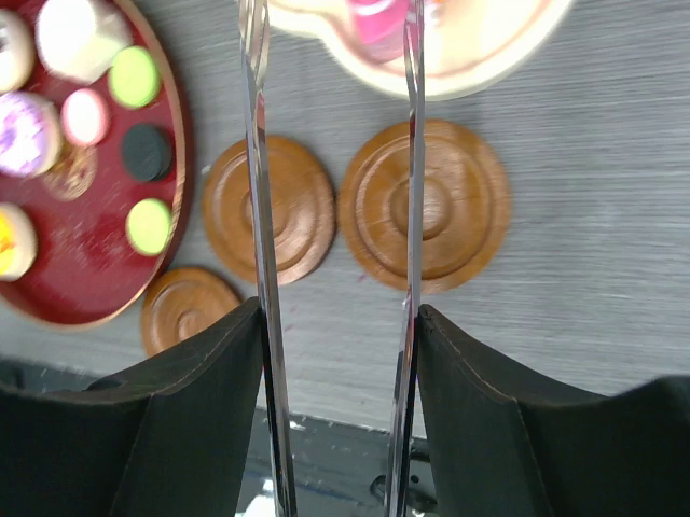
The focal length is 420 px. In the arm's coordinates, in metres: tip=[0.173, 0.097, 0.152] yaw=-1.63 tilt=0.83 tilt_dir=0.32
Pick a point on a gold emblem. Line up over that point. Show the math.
Gold emblem: pixel (70, 177)
Where the gripper would land: (419, 263)
Error right in the image ≈ -0.314 m
Error up in the image ≈ 0.061 m
Image right, in the arm's axes = (cos(yaw), sin(yaw)) = (cos(-1.63), sin(-1.63)) = (-0.059, -0.998)
Image up, in the arm's axes = (-sin(yaw), cos(yaw)) = (0.998, -0.059)
Move = error right × image right + error up × image up = -0.314 × (-0.059, -0.998) + 0.061 × (0.998, -0.059) = (0.079, 0.310) m
New position = tip + move = (0.173, 0.097) + (0.079, 0.310) = (0.252, 0.407) m
Length of the move = √(0.079² + 0.310²) = 0.320 m
Lined up before moving (within 0.02 m)? 0.320 ≥ 0.02, so no
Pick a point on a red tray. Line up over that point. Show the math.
Red tray: pixel (87, 275)
Where the gripper would land: (419, 263)
Error right in the image ≈ -0.302 m
Error up in the image ≈ -0.028 m
Image right, in the arm's axes = (cos(yaw), sin(yaw)) = (cos(-1.63), sin(-1.63)) = (-0.059, -0.998)
Image up, in the arm's axes = (-sin(yaw), cos(yaw)) = (0.998, -0.059)
Move = error right × image right + error up × image up = -0.302 × (-0.059, -0.998) + (-0.028) × (0.998, -0.059) = (-0.010, 0.303) m
New position = tip + move = (0.173, 0.097) + (-0.010, 0.303) = (0.163, 0.400) m
Length of the move = √((-0.010)² + 0.303²) = 0.303 m
Lined up before moving (within 0.02 m)? 0.303 ≥ 0.02, so no
